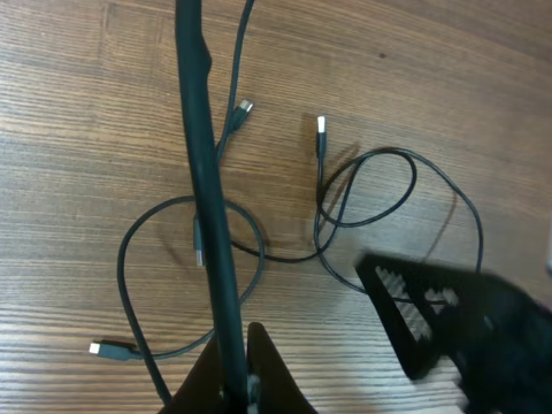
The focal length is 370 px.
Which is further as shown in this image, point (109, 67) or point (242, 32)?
point (242, 32)

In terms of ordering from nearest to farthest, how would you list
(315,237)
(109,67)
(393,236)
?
(109,67) → (315,237) → (393,236)

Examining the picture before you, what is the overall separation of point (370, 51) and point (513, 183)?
208mm

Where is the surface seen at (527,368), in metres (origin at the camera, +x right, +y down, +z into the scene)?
(0.117, 0.075, 0.182)

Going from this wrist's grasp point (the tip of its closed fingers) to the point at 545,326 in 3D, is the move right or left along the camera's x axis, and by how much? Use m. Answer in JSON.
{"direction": "right", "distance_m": 0.134}

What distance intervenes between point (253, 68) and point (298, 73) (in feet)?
0.122

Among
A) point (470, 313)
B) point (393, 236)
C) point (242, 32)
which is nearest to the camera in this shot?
point (470, 313)

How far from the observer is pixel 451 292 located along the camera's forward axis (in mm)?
209

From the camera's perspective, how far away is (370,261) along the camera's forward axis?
23.8 cm

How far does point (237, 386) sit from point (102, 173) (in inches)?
9.22

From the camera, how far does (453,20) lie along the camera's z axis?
33.7 cm

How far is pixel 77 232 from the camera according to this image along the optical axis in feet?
0.858

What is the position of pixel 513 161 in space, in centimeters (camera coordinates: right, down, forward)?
(23.5, -4.5, 38.9)

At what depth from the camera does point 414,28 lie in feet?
1.068

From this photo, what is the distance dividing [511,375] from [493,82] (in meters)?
0.282

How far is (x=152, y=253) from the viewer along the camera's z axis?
283mm

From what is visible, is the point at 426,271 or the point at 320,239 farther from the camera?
the point at 320,239

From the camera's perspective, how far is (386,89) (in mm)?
327

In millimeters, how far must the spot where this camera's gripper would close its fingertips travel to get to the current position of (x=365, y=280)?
157

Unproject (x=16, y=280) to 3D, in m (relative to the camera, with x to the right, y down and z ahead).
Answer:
(-0.187, 0.053, 0.253)

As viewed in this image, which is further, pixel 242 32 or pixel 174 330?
pixel 174 330

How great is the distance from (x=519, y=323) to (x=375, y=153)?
7.10 inches

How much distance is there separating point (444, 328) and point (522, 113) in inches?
11.38

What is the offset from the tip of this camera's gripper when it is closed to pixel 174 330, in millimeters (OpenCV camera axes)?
(-75, 68, 205)

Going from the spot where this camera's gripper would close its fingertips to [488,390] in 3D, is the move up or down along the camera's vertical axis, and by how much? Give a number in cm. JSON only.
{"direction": "down", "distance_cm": 5.4}

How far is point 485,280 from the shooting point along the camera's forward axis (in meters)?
0.189

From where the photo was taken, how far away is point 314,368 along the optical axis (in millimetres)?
352
